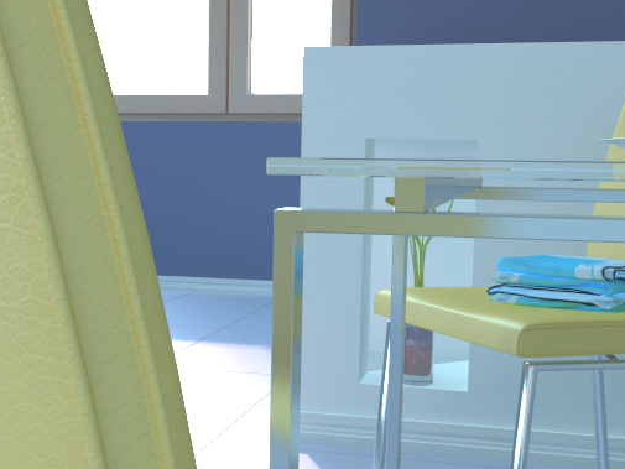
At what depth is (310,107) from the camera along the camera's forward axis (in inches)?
87.1

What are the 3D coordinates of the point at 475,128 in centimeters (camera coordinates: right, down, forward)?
(31, -20, 215)

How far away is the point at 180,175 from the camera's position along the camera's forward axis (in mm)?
4581

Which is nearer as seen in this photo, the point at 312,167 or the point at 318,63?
the point at 312,167

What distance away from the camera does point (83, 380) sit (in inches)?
7.8

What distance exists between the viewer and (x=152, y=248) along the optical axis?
4.63 metres

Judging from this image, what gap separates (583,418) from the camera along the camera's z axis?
2144 millimetres

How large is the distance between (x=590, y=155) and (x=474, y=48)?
295 millimetres

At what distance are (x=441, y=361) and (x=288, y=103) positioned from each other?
2.21 m

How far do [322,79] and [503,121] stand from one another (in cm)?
36

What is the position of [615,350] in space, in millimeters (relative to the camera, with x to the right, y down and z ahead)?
(395, 153, 1475)

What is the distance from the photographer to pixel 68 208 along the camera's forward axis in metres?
0.20

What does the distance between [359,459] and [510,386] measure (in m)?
0.33

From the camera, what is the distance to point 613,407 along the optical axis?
7.00 ft

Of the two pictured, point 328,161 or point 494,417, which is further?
point 494,417

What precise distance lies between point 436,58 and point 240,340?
1.52 metres

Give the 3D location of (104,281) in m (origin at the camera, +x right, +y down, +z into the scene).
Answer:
(-0.04, 0.01, 0.20)

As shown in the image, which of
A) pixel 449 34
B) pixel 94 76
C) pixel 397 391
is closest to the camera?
pixel 94 76

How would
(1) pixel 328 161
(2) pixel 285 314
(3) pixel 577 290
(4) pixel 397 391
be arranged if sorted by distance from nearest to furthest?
(1) pixel 328 161, (2) pixel 285 314, (4) pixel 397 391, (3) pixel 577 290

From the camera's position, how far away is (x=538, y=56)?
2.12m

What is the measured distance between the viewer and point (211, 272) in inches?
180

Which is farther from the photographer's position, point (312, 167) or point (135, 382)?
point (312, 167)

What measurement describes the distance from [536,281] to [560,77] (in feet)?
2.12
